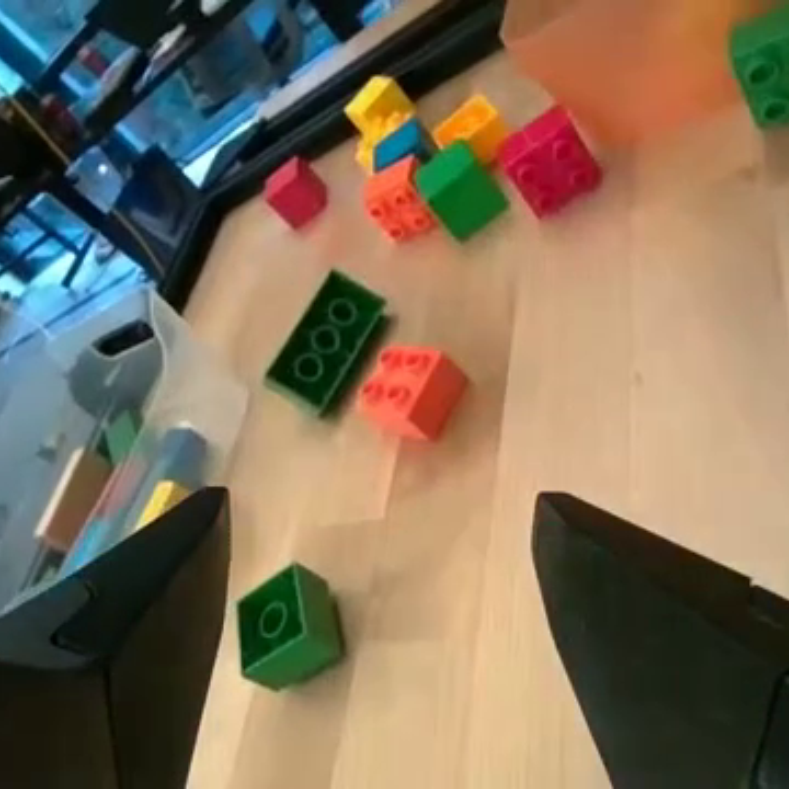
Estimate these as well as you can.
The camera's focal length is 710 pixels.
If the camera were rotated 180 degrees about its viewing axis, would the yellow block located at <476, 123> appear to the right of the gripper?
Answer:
No
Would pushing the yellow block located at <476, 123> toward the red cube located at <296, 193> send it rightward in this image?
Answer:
No
